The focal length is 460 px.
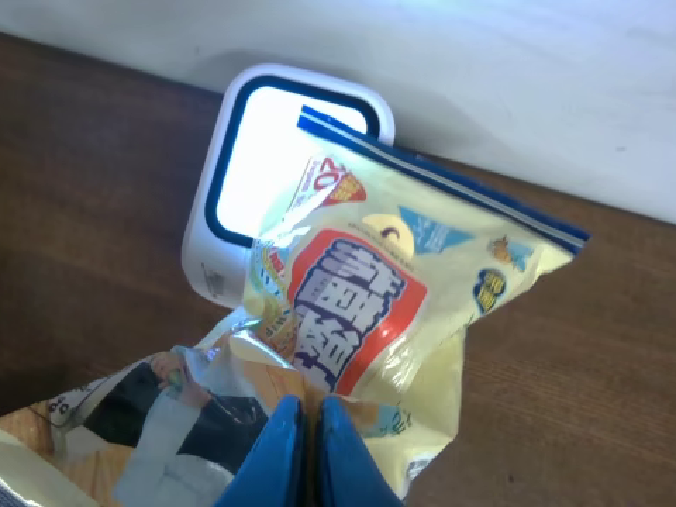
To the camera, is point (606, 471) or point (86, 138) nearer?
point (606, 471)

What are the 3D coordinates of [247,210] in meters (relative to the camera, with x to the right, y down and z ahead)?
(-0.046, -0.022, 0.228)

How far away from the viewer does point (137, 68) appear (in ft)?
1.09

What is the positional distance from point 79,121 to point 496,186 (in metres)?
0.30

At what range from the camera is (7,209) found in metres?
0.29

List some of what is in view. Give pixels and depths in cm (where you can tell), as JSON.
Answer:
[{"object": "yellow snack bag", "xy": [382, 310]}, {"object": "lit scanner", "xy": [234, 185], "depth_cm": 22.9}]

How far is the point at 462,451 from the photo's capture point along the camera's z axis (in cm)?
26.5

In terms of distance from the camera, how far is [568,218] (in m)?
0.31

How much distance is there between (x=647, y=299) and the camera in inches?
11.72

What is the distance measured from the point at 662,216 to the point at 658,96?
11.3 cm

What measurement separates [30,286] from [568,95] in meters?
0.34

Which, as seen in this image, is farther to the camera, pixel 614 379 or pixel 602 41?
pixel 614 379

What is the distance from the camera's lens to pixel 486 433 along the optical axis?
269mm

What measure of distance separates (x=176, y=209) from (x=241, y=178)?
93mm

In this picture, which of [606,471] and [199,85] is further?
[199,85]

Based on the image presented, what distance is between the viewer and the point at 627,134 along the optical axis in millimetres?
260

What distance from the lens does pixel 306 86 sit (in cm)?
23.0

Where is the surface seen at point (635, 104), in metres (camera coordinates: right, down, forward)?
(0.151, -0.076, 0.241)
